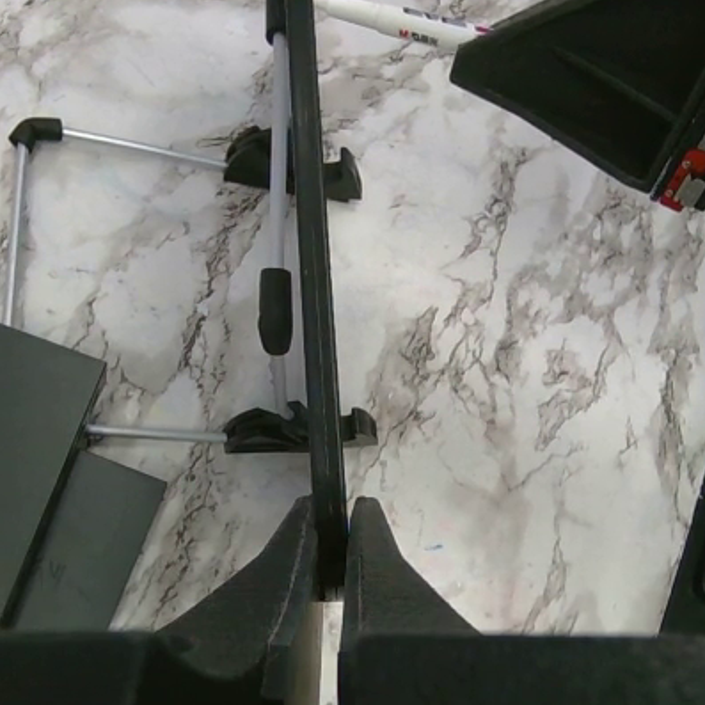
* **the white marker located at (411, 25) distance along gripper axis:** 180 millimetres
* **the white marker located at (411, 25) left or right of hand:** Right
